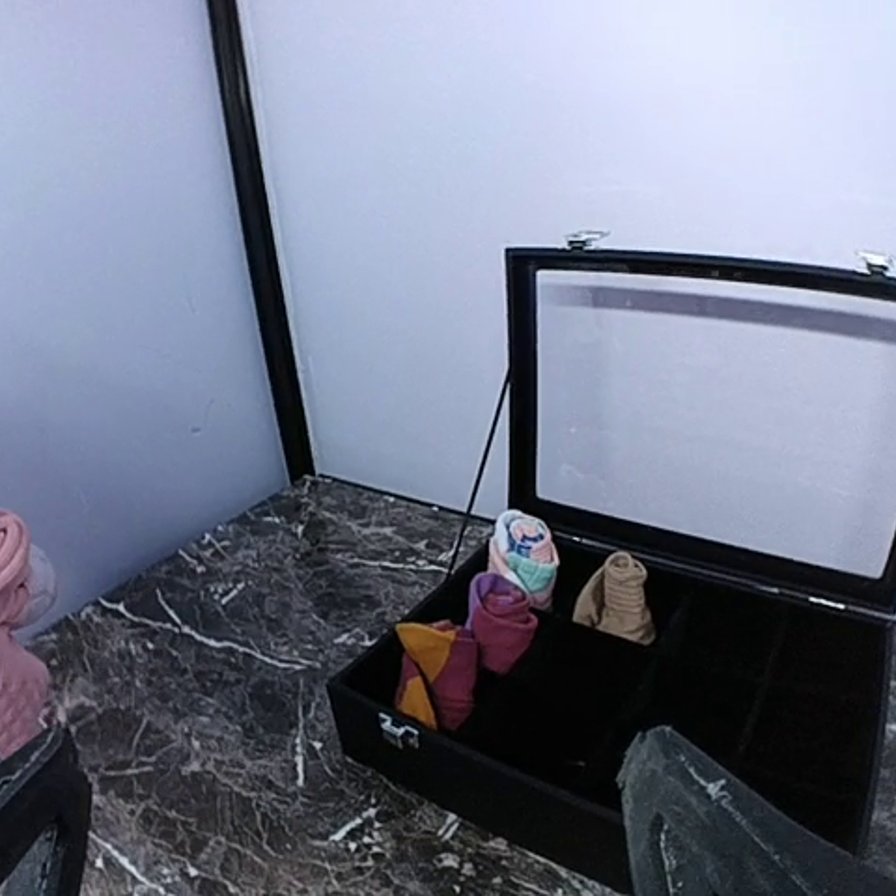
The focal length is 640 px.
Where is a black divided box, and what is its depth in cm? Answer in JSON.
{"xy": [730, 420], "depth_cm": 43.5}
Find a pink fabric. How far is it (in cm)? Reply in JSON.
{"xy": [501, 620], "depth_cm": 43.0}
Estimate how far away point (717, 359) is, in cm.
42.5
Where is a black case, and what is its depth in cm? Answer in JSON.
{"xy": [768, 661], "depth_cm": 37.9}
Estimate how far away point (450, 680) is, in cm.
41.8
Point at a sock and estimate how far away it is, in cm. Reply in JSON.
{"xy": [521, 551], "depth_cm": 49.7}
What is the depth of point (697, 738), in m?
0.35
